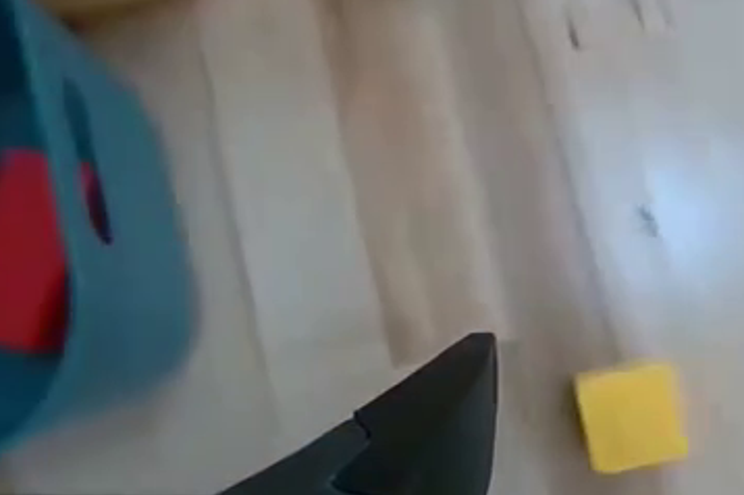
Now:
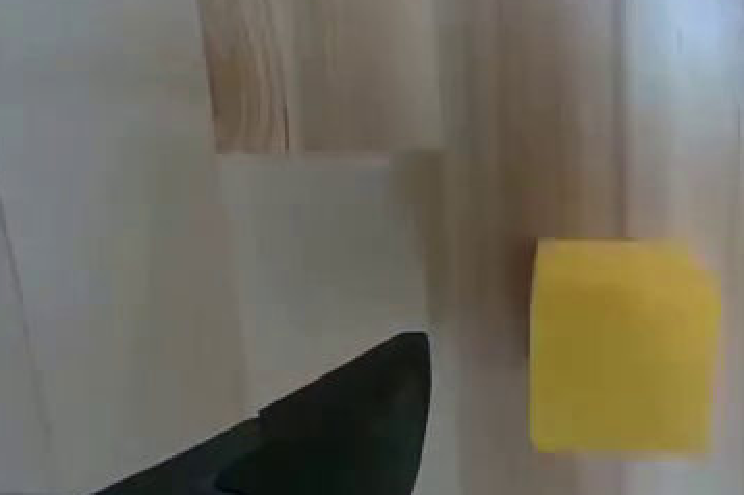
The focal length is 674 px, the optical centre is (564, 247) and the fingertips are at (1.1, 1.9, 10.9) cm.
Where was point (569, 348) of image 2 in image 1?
[602, 412]
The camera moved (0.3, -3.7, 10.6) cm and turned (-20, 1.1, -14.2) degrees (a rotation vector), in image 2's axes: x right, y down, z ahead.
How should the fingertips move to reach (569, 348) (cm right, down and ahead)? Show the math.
In image 1: (602, 412)
Lens distortion: small
With the camera's turn undone = (602, 412) rotated by (20, -1.1, 14.2) degrees = (576, 178)
Parallax in y = 178 - 348 = -170 px
Pixels from centre = 178 - 247 = -69 px
Depth = (focal length * move down - pixels from centre * move ahead) / parallax = (674 * (-3.7) - (-69) * 10.6) / (-170) = (-2493.8 - (-731.4)) / (-170) = -1762.4 / (-170) = 10.4 cm
Right of the camera = (x - centre x) * depth / focal length = (569 - 564) * 10.4 / 674 = 0.1 cm
Down from the camera = (y - centre y) * depth / focal length = (348 - 247) * 10.4 / 674 = 1.6 cm
From the fingertips = (right, down, depth) - fingertips = (0.1, 1.6, 10.4) - (1.1, 1.9, 10.9) = (-1.0, -0.3, -0.5) cm
Between the fingers? yes
